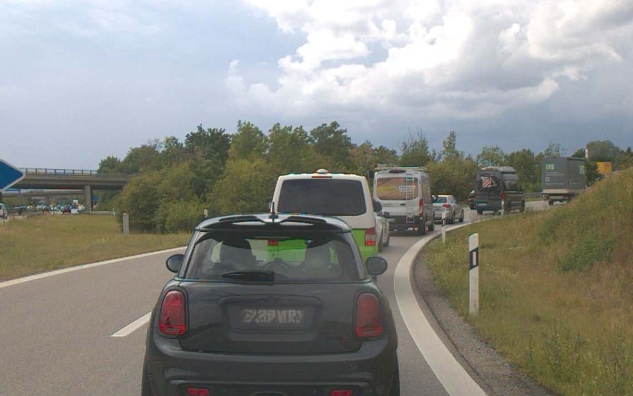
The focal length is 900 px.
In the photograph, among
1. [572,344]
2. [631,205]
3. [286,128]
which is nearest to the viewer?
[572,344]

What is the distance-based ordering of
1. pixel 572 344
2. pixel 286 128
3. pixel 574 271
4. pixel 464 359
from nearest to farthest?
pixel 464 359, pixel 572 344, pixel 574 271, pixel 286 128

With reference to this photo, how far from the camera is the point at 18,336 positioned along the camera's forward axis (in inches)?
394

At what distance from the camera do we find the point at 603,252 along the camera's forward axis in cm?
1999

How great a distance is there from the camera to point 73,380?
7625mm

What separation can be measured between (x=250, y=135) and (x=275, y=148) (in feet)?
8.29

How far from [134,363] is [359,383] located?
11.5 ft

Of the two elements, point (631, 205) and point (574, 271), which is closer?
point (574, 271)

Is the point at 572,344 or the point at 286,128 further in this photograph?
the point at 286,128

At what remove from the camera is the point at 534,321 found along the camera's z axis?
11.7m

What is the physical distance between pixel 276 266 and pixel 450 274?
10.6 meters

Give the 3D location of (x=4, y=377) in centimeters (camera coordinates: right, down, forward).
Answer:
(-272, 149, 775)

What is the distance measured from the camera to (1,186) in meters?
27.6

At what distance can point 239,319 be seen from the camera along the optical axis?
5.71 metres

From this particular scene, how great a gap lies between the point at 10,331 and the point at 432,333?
194 inches

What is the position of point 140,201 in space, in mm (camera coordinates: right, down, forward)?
(-11775, 207, 59984)

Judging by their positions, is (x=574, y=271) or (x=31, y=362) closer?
(x=31, y=362)

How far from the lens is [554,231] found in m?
26.6

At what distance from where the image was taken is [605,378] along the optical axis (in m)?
7.74

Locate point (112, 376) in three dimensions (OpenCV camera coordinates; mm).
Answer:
(-1783, 1491, 7827)

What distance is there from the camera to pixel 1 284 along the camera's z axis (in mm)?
15718

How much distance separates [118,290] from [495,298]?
6188mm

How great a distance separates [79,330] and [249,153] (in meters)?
63.4
